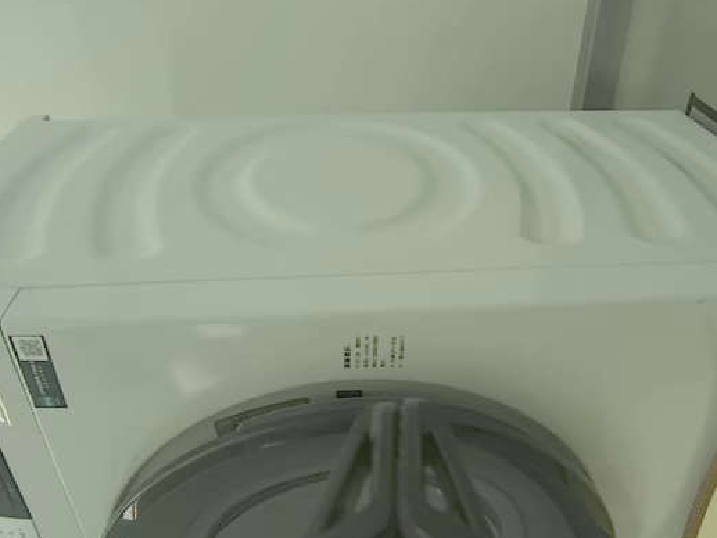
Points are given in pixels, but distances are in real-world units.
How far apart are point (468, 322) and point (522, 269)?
0.228 feet

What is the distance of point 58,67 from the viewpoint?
0.99m

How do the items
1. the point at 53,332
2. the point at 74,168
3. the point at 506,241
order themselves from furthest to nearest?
the point at 74,168 > the point at 506,241 > the point at 53,332

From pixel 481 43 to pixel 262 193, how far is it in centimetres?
54.2

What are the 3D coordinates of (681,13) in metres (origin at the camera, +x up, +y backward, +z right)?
(0.339, -0.906, 0.428)

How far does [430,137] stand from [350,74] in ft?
1.07

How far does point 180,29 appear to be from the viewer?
3.224ft

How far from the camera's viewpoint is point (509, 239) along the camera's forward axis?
551mm

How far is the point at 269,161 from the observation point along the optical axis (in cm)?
67.0

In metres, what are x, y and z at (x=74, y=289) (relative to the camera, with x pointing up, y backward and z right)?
(-0.015, -0.487, -0.197)

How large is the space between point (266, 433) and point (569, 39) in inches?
31.23

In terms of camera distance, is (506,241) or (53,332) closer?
(53,332)

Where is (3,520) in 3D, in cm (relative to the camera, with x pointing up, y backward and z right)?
(-20.6, -55.7, -29.1)

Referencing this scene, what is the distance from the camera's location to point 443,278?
19.68 inches

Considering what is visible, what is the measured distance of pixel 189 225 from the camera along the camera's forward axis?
56.0 centimetres

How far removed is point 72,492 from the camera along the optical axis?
53.9cm

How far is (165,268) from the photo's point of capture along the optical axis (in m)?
0.51

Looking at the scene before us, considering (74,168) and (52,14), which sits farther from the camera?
(52,14)

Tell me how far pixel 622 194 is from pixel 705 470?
0.856 ft

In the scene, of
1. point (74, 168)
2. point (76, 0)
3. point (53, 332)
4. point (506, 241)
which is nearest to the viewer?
point (53, 332)

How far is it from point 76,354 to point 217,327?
0.10m

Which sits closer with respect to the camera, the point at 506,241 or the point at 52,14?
the point at 506,241

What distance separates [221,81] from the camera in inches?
39.94
